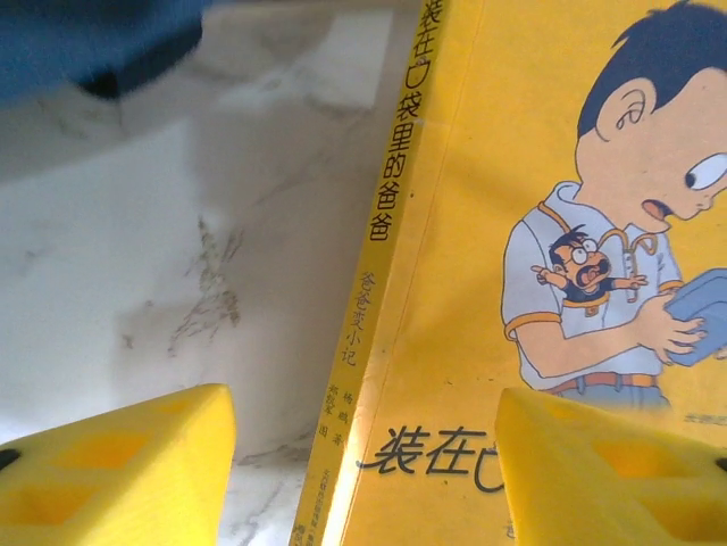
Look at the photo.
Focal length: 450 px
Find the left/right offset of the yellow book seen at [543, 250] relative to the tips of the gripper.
right 4.5 cm
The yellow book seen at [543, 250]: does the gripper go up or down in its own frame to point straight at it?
up
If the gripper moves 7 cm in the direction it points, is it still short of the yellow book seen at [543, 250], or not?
no
